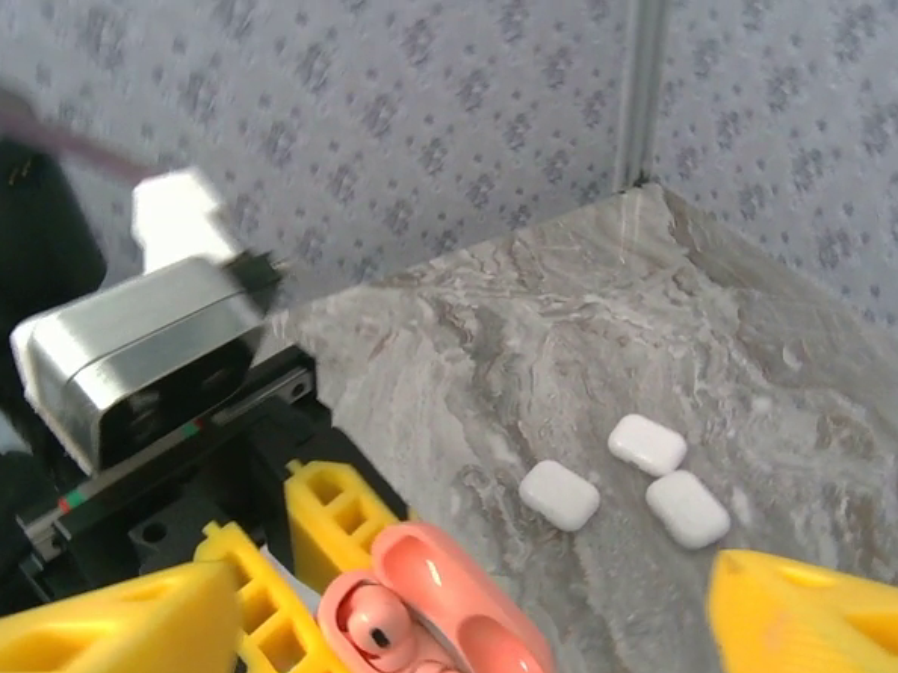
vertical aim offset for the earbud at column 377, row 623, gripper frame:
2.0 inches down
the pink case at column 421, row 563 fingertip range:
2.7 inches
left or right from the fingertips to the earbud at column 377, row 623:
left
